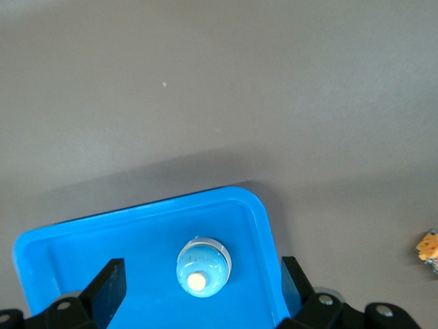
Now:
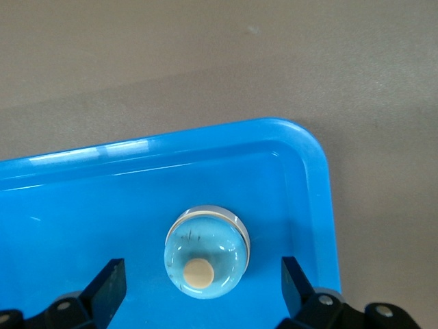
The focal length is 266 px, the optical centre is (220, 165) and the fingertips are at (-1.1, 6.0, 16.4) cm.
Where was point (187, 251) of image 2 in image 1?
[189, 268]
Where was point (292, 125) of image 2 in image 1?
[245, 191]
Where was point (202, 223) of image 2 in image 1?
[197, 250]
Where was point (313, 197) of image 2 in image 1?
[261, 234]
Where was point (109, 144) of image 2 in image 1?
[138, 206]
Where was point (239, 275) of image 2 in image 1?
[223, 281]
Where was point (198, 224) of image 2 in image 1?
[194, 251]
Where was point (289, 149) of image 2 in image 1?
[245, 205]
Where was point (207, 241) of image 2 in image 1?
[201, 261]
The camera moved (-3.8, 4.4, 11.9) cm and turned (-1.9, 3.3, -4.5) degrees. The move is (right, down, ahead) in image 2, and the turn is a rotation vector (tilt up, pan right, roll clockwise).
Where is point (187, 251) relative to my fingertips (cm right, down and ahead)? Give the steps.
Same point in image 1: (189, 268)
Lens distortion: small
Corrected for the turn = (189, 268) rotated by (1.9, -3.3, 4.5) degrees = (166, 256)
Parallax in x = 166 − 187 = -21 px
Pixels from centre = 166 − 220 = -54 px
Depth = (focal length × move right − pixels from centre × move ahead) / parallax = (266 × (-3.8) − (-54) × 11.9) / (-21) = (-1010.8 − (-642.6)) / (-21) = -368.2 / (-21) = 17.5 cm
Right of the camera = (x − centre x) × depth / focal length = (187 − 220) × 17.5 / 266 = -2.2 cm
Down from the camera = (y − centre y) × depth / focal length = (251 − 165) × 17.5 / 266 = 5.7 cm
From the fingertips = (right, down, depth) − fingertips = (-2.2, 5.7, 17.5) − (-1.1, 6.0, 16.4) = (-1.1, -0.3, 1.1) cm
Would the fingertips close on that exact spot? maybe
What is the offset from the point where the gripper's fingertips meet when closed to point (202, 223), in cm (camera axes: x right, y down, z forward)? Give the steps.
Same point in image 1: (197, 250)
Lens distortion: small
Corrected for the turn = (197, 250) rotated by (1.9, -3.3, 4.5) degrees = (176, 238)
Parallax in x = 176 − 202 = -26 px
Pixels from centre = 176 − 220 = -44 px
Depth = (focal length × move right − pixels from centre × move ahead) / parallax = (266 × (-3.8) − (-44) × 11.9) / (-26) = (-1010.8 − (-523.6)) / (-26) = -487.2 / (-26) = 18.7 cm
Right of the camera = (x − centre x) × depth / focal length = (202 − 220) × 18.7 / 266 = -1.3 cm
Down from the camera = (y − centre y) × depth / focal length = (223 − 165) × 18.7 / 266 = 4.1 cm
From the fingertips = (right, down, depth) − fingertips = (-1.3, 4.1, 18.7) − (-1.1, 6.0, 16.4) = (-0.2, -1.9, 2.3) cm
Would the fingertips close on that exact spot? no
